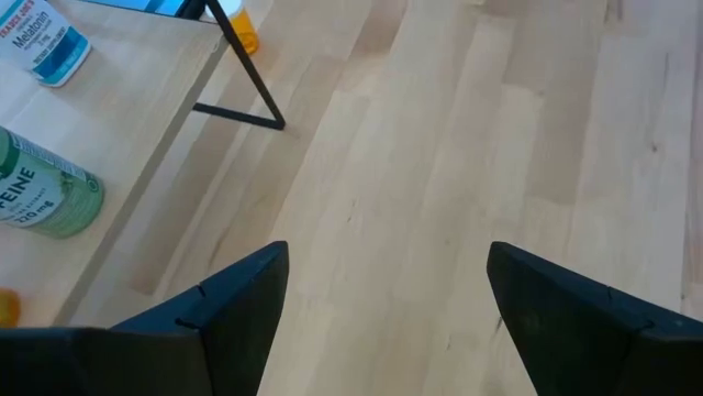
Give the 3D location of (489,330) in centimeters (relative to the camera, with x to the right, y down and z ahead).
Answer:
(11.8, 11.4, 31.1)

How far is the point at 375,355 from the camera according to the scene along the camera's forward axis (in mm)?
313

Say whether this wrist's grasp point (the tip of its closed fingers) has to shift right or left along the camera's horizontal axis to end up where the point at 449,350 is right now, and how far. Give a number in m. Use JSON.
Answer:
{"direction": "right", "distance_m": 0.073}

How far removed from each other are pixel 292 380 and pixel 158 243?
203 mm

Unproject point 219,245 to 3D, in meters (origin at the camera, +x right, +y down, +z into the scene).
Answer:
(-0.142, 0.048, 0.372)

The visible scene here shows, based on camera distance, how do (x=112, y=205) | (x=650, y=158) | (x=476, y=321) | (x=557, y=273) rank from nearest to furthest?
1. (x=557, y=273)
2. (x=112, y=205)
3. (x=476, y=321)
4. (x=650, y=158)

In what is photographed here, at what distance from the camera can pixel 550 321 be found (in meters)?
0.077

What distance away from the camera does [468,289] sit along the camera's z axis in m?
0.327

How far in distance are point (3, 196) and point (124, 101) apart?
113mm

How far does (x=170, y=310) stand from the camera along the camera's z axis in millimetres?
64

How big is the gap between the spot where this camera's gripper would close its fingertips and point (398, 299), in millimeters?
235

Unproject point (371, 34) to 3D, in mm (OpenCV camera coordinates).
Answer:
(22, -216, 462)

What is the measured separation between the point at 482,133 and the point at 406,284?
185 mm

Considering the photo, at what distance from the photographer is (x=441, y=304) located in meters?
0.325

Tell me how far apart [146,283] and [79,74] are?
0.666ft

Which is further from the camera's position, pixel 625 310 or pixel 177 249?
pixel 177 249

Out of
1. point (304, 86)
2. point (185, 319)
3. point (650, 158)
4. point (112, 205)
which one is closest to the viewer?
point (185, 319)

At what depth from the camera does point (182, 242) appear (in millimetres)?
377

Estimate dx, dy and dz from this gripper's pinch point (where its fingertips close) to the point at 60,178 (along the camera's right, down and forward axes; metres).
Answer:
(-0.185, -0.032, 0.100)

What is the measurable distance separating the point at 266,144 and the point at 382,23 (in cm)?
22.4

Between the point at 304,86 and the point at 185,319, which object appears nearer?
the point at 185,319

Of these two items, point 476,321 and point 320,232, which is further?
point 320,232

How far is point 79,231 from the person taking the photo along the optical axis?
230 millimetres

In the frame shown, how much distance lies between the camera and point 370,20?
1.546 ft

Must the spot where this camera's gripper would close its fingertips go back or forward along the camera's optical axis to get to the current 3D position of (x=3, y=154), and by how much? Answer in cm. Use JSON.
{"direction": "forward", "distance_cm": 6.9}

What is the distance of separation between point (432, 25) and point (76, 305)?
1.518ft

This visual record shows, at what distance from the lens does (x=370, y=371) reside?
0.308 m
